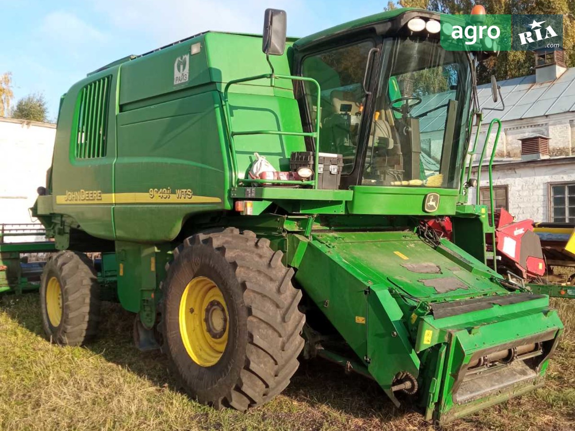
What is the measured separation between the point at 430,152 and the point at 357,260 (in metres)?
1.27

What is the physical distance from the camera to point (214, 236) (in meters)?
4.35

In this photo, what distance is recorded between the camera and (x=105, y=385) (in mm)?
4586

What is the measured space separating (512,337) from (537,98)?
18.1 m

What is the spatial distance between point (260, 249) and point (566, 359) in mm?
3041

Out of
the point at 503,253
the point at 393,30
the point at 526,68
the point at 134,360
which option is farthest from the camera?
the point at 526,68

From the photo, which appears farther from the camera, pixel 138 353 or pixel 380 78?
pixel 138 353

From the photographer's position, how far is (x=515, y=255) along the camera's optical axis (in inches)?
256

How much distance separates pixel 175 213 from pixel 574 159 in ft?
47.4

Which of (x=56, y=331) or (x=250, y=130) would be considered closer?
(x=250, y=130)

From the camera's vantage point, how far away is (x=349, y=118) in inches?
184

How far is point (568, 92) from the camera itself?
63.1 ft

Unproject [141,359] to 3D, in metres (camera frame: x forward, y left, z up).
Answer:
(5.47, 1.40, -1.39)

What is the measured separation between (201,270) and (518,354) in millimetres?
2432

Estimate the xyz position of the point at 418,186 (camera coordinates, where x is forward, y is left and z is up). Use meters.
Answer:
(4.79, -1.11, 0.24)

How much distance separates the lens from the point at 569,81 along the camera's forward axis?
19578 millimetres

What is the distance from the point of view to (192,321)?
4.62 m

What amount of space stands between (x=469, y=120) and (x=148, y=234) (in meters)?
3.09

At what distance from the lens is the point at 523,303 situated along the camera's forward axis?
4.25 meters

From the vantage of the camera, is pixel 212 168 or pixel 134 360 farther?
pixel 134 360

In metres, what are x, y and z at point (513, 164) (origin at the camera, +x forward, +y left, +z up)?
(17.38, -6.90, 1.54)

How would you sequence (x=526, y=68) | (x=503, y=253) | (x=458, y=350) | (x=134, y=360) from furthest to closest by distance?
(x=526, y=68) > (x=503, y=253) > (x=134, y=360) > (x=458, y=350)

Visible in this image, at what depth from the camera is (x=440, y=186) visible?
5.02 meters
